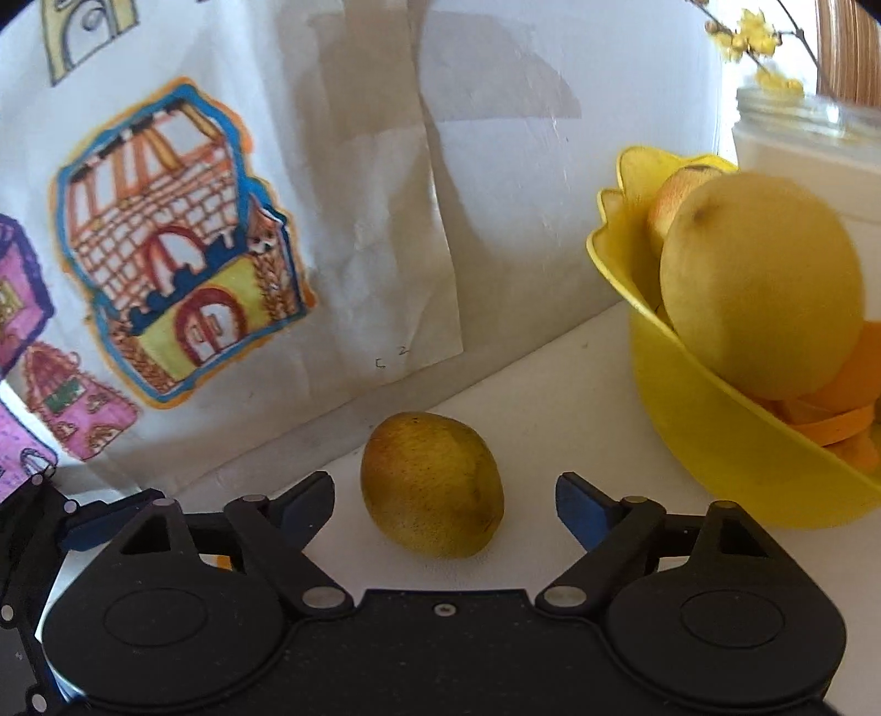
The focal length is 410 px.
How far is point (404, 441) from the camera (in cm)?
14.1
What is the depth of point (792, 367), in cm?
6.3
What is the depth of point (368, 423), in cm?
19.8
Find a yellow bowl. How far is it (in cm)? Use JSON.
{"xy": [735, 448], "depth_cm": 10.3}
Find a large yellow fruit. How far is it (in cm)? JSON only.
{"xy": [429, 476], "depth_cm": 13.3}
